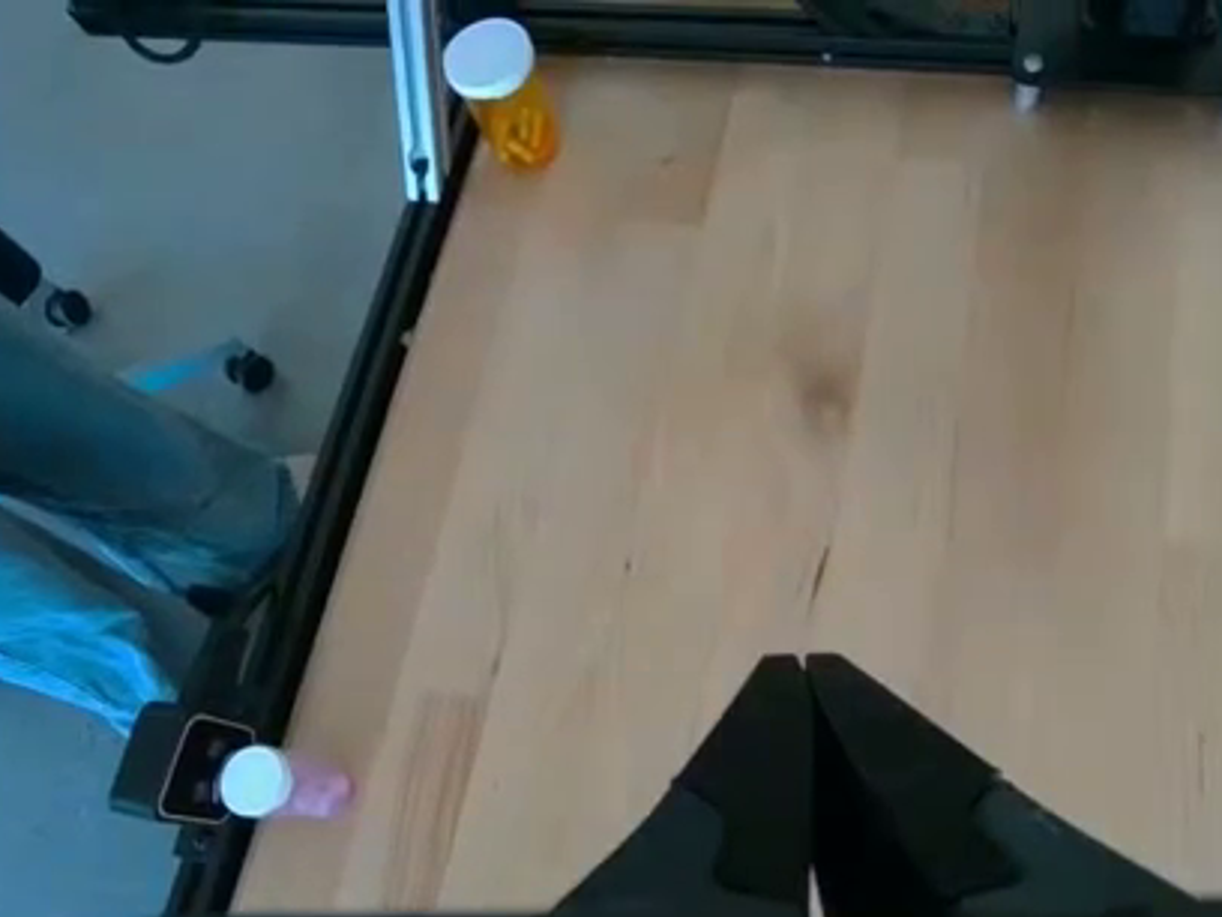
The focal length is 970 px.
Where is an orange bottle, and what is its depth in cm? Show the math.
Pixel: (492, 49)
Edge pixels: (474, 112), (538, 80)
Apparent size = √((538 - 474)² + (112 - 80)²) = 72 px
Actual size ≈ 3.7 cm
Distance = focal length × actual size / apparent size = 970 × 3.7 / 72 = 49.8 cm
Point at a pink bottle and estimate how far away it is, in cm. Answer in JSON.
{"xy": [274, 783], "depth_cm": 38.1}
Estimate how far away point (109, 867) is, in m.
1.32
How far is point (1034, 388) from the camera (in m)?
0.45
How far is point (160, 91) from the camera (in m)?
1.80
